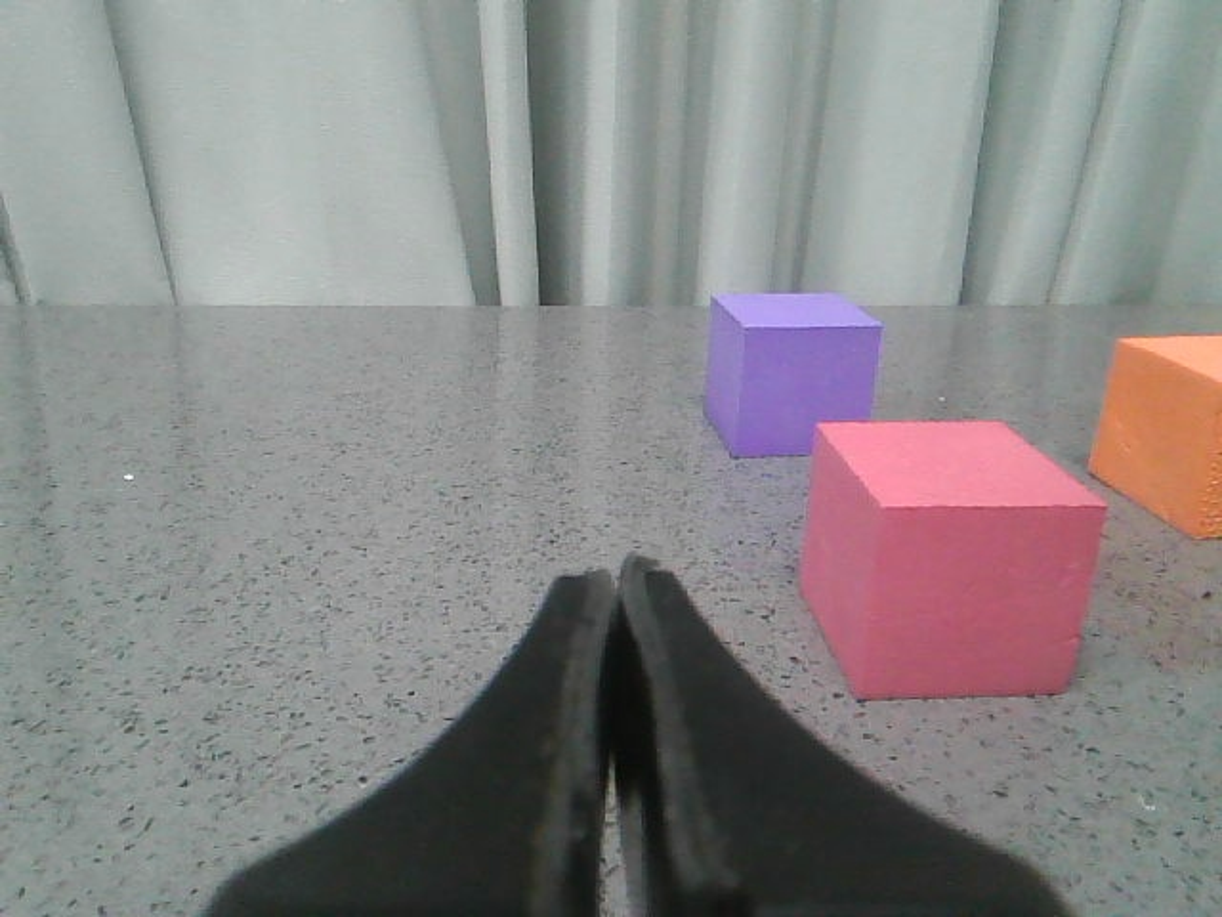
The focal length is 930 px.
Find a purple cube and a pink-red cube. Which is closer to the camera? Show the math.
Purple cube: at (791, 369), depth ≈ 40.0 cm
Pink-red cube: at (949, 554), depth ≈ 24.3 cm
Comparison: 24.3 < 40.0
Closer to the camera: pink-red cube
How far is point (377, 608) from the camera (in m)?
0.294
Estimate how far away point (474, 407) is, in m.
0.464
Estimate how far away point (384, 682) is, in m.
0.260
